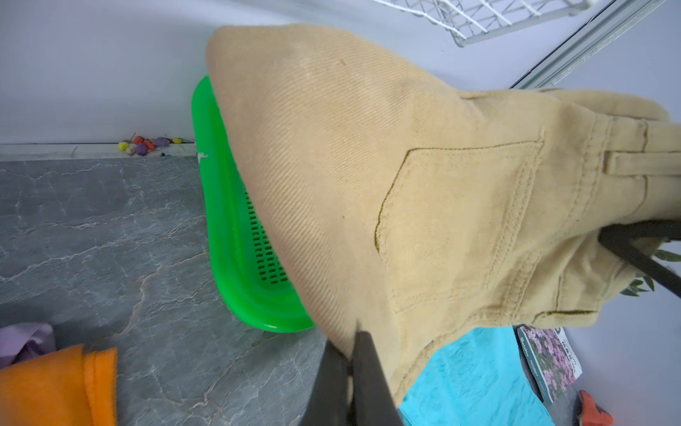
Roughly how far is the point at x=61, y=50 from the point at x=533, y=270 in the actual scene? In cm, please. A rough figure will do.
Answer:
around 42 cm
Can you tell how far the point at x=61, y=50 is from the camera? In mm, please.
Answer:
around 191 mm
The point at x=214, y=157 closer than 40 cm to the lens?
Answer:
yes
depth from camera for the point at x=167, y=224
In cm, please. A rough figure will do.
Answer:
around 26 cm
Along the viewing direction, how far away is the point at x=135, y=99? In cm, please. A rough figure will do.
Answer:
around 25 cm
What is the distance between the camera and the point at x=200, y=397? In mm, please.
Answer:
around 221 mm
